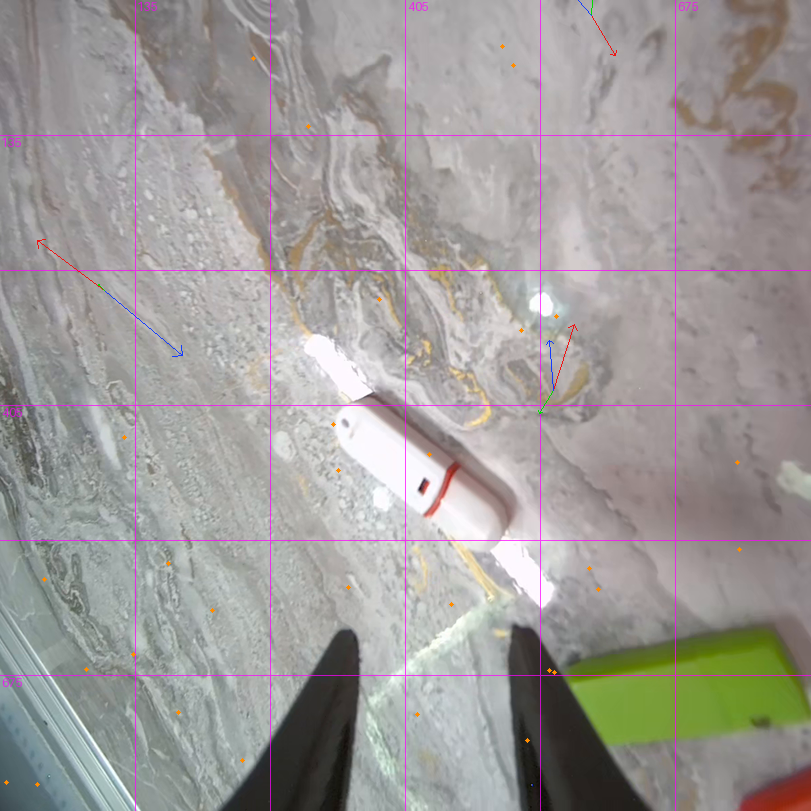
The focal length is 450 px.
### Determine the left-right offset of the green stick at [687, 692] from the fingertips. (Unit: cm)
Right by 6.2 centimetres.

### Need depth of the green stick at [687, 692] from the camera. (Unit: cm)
11.0 centimetres.

